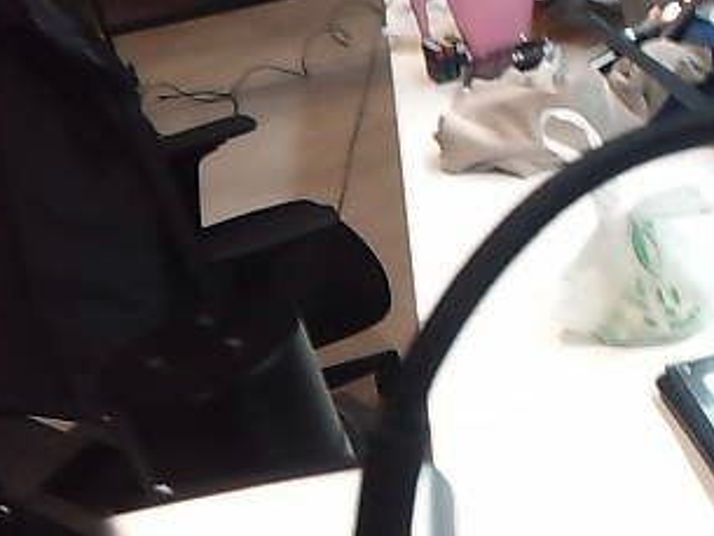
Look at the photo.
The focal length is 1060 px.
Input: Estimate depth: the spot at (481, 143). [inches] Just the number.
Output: 54.1
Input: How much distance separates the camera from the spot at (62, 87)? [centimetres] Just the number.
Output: 153.1
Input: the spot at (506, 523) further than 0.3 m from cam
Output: Yes
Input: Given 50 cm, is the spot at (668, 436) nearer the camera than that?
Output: No
